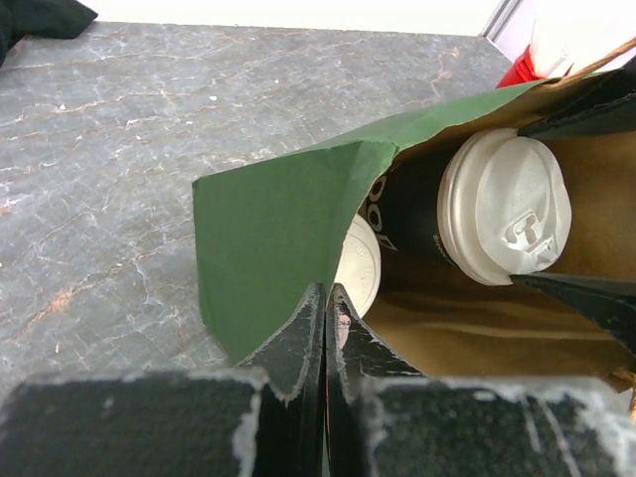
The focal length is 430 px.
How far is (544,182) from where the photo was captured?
0.761ft

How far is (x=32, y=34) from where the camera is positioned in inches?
18.93

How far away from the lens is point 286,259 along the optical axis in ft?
0.579

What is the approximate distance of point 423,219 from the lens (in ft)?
0.822

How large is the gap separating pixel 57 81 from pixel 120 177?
145 mm

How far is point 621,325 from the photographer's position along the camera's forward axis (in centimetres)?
15.9

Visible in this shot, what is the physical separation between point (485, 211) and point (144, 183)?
1.061ft

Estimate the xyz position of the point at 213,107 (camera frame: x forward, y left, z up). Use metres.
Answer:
(0.506, 0.122, 0.153)

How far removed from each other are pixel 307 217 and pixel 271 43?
21.36 inches

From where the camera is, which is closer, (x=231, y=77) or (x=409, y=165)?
(x=409, y=165)

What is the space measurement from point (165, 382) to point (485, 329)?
0.260 m

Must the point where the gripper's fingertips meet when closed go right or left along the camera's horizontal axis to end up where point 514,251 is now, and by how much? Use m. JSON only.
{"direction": "right", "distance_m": 0.102}

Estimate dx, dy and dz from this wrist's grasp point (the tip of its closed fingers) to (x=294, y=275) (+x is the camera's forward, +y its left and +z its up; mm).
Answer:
(22, 12, 4)

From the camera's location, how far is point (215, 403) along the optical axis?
0.032 metres

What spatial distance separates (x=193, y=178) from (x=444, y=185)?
29.0cm

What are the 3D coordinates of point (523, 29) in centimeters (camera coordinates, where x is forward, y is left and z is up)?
(85.3, -41.7, 42.4)

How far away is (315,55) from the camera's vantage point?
2.097 ft

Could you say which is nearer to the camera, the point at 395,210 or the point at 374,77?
the point at 395,210

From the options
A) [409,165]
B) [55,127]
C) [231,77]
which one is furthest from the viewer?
[231,77]

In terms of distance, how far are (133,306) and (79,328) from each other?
0.041m

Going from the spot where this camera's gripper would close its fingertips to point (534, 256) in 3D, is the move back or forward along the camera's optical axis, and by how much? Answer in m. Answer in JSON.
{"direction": "forward", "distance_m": 0.080}

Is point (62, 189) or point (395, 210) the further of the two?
point (62, 189)

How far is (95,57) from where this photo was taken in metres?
0.497

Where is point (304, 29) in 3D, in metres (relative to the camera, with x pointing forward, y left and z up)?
(0.673, 0.020, 0.328)

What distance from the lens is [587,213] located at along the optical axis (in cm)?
24.1

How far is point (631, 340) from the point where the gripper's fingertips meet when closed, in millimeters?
114

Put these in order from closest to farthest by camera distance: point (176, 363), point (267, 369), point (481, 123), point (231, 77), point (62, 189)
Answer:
point (267, 369)
point (481, 123)
point (176, 363)
point (62, 189)
point (231, 77)
